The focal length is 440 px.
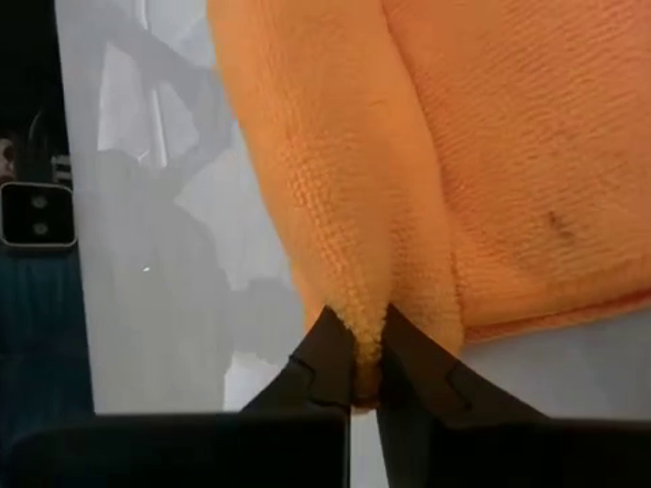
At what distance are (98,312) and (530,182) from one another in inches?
10.72

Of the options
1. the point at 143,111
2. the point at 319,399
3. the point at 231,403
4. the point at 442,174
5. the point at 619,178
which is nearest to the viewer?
the point at 319,399

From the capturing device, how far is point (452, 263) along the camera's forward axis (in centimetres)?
11.8

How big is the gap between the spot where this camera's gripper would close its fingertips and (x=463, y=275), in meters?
0.029

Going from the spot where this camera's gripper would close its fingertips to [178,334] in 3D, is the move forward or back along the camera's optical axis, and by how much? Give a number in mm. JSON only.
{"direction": "forward", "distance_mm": 111}

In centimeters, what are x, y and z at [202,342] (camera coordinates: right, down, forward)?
(-5.7, 4.6, 20.6)

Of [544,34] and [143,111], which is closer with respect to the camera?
[544,34]

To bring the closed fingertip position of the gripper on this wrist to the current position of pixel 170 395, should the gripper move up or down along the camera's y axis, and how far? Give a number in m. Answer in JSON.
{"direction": "down", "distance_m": 0.059}

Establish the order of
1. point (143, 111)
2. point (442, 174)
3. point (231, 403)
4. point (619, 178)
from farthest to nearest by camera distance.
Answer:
point (143, 111) > point (231, 403) > point (442, 174) > point (619, 178)

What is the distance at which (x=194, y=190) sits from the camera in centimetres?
21.1

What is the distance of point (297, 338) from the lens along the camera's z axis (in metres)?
0.164

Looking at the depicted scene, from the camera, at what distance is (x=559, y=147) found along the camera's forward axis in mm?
105

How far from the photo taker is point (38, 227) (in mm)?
290

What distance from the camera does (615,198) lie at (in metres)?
0.097

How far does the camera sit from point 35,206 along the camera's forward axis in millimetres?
291

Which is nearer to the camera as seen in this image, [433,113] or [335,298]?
[335,298]

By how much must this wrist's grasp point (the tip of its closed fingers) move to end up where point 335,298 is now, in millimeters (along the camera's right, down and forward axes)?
(-8, -6, -7)

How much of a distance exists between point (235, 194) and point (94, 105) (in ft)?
0.560

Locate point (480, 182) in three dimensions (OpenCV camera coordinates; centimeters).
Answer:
(4.1, -1.6, 11.7)

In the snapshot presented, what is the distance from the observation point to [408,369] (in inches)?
2.85

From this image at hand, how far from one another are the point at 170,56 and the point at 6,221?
15.8 cm

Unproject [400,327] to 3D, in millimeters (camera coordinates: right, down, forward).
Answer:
(16, 17, 91)

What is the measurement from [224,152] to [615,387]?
6.46 inches

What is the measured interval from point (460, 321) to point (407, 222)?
0.029m

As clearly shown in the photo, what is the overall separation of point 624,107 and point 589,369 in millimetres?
59

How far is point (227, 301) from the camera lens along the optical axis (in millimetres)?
193

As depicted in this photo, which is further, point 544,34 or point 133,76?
point 133,76
